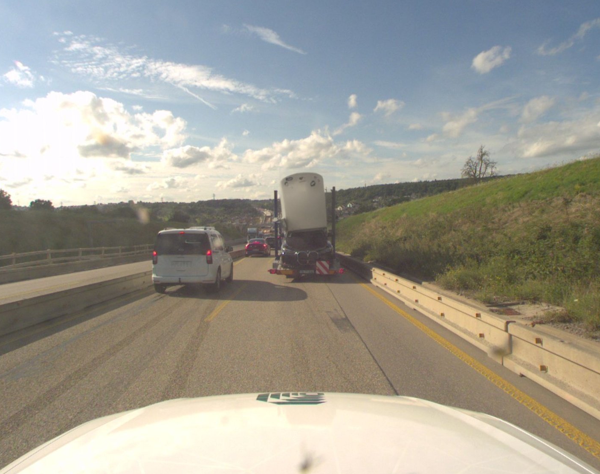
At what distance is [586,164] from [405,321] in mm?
23877

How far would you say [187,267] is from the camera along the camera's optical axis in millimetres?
10628

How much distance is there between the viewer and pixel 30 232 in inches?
2988

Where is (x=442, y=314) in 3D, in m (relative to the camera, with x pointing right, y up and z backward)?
(2.32, -1.26, -6.92)

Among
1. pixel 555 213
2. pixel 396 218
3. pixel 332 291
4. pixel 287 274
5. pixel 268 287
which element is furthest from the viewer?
pixel 396 218

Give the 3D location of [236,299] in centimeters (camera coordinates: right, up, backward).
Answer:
(-161, -153, -1024)

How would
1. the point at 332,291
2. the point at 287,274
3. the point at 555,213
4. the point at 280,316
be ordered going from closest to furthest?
the point at 280,316 → the point at 332,291 → the point at 287,274 → the point at 555,213

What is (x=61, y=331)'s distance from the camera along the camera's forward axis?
6.76 m

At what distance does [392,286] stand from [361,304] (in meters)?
2.00

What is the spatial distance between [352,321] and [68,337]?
466cm

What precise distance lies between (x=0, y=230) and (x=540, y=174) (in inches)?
3057

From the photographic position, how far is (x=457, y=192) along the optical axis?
4299 centimetres

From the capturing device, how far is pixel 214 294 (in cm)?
1115

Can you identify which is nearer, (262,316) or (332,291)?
(262,316)

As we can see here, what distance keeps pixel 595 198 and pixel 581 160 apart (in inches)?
413

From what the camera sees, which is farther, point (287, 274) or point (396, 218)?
point (396, 218)

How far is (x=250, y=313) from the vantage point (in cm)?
823

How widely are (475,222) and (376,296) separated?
19.1 metres

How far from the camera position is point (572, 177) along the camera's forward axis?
79.7ft

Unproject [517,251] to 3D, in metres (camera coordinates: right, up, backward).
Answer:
(6.85, -0.45, -13.35)

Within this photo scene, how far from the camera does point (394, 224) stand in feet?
155

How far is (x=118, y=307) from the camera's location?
30.0 feet

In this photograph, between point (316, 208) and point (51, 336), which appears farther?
point (316, 208)
